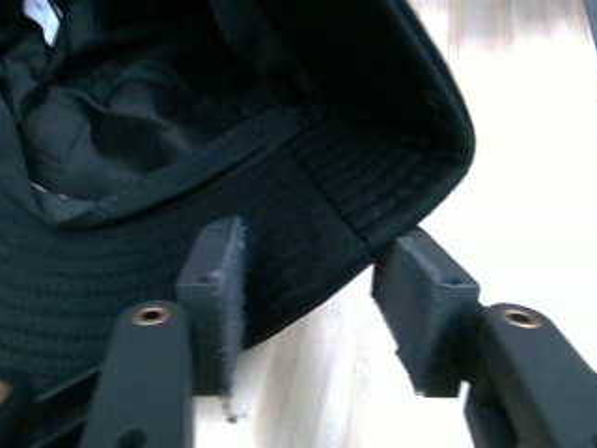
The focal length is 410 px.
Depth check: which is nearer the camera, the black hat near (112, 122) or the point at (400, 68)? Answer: The point at (400, 68)
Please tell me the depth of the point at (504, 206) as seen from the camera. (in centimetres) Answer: 18.1 centimetres
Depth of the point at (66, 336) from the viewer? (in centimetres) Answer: 13.0 centimetres
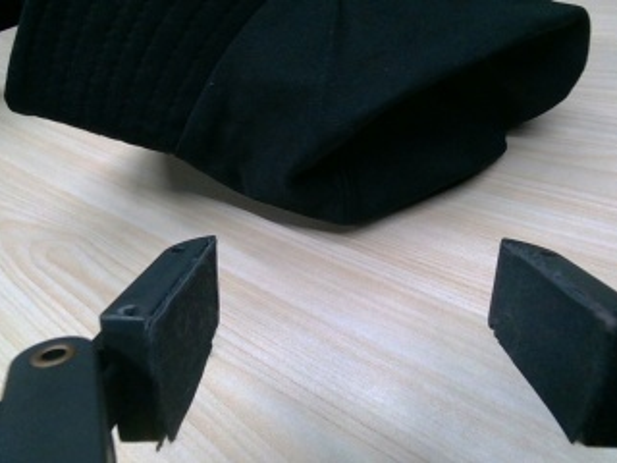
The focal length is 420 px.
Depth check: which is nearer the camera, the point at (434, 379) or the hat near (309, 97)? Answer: The point at (434, 379)
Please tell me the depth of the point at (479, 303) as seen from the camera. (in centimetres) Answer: 16.0 centimetres
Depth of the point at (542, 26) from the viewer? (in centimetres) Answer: 17.5 centimetres
